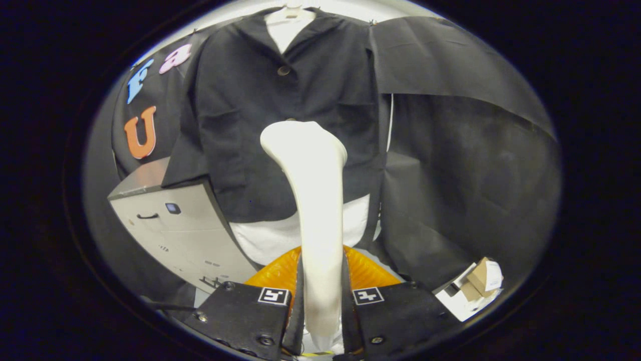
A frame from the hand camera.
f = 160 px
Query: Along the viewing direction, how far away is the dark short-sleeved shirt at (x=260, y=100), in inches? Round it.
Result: That's 9 in.
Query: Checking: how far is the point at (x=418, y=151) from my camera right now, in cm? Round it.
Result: Approximately 73 cm.
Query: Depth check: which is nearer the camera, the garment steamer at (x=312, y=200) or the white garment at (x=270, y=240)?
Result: Closer: the garment steamer
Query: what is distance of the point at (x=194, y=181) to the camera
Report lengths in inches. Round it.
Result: The depth is 9 in.
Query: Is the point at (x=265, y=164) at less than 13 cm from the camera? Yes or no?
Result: No
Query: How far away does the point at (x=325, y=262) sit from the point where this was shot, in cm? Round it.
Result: Looks like 10 cm.
